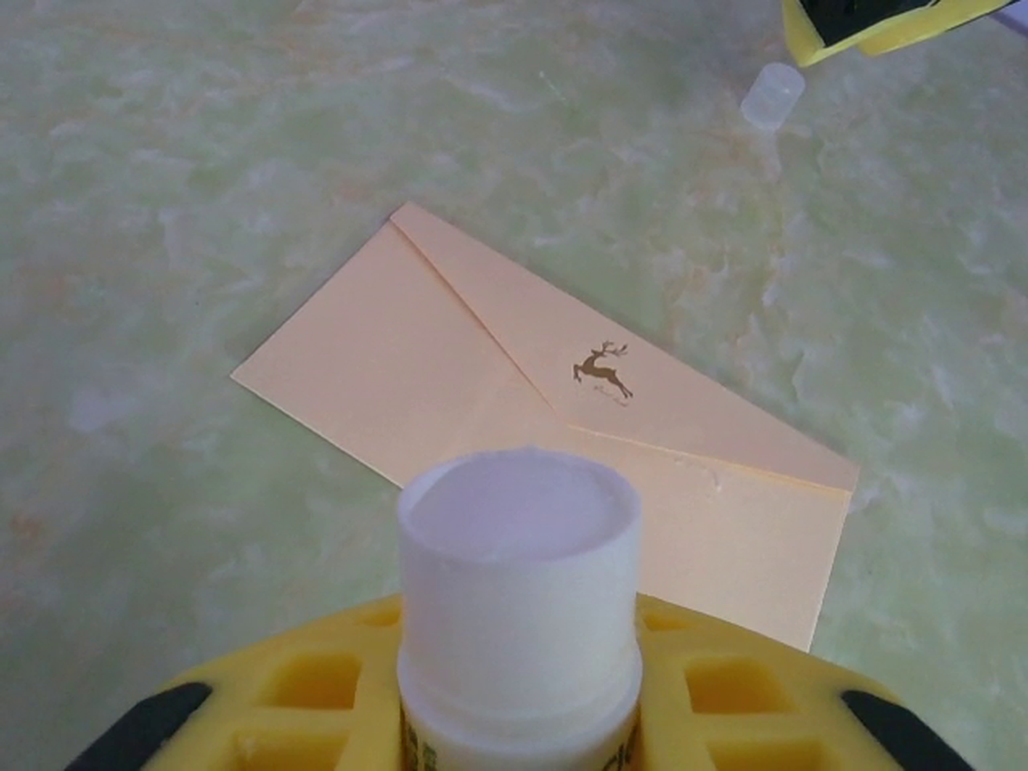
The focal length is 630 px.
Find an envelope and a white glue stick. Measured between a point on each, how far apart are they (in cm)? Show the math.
Envelope: pixel (434, 352), depth ≈ 24.3 cm
White glue stick: pixel (519, 667), depth ≈ 5.6 cm
Offset in the image plane ≈ 4.9 cm
Depth offset = 24.3 - 5.6 = 18.7 cm
Straight-line distance = √(offset in the image plane² + depth offset²) = √(4.9² + 18.7²) = 19.3 cm
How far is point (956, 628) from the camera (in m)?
0.232
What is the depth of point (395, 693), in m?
0.065
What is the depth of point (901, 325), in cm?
30.3
